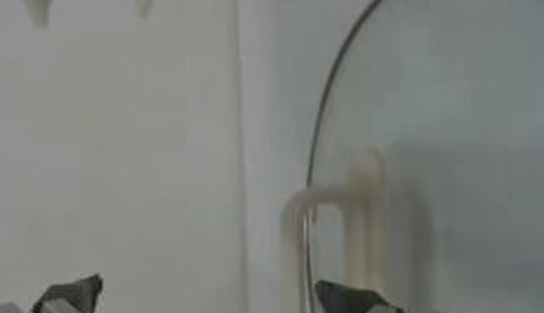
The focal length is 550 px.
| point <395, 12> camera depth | 291 millimetres |
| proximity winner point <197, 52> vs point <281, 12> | point <281, 12> |
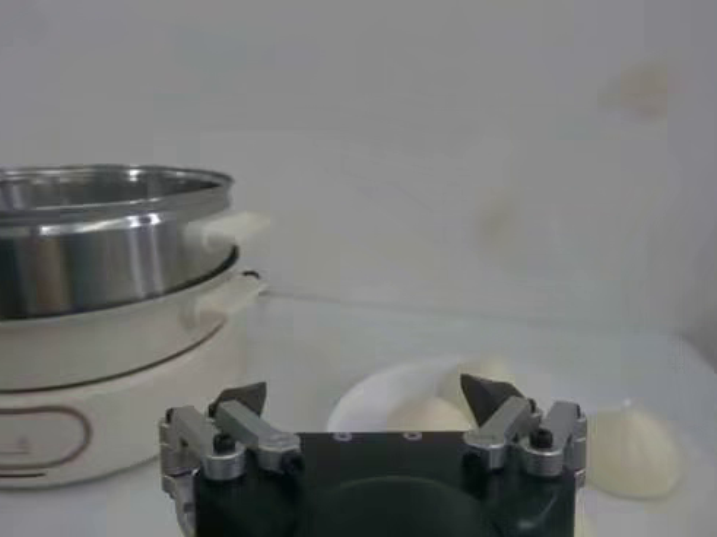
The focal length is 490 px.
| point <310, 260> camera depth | 752 millimetres |
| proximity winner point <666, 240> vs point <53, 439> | point <53, 439> |
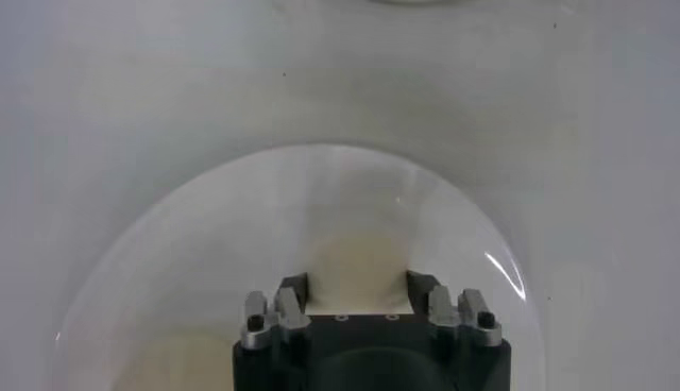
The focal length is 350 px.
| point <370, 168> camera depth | 239 millimetres |
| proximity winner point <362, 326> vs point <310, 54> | point <362, 326> |
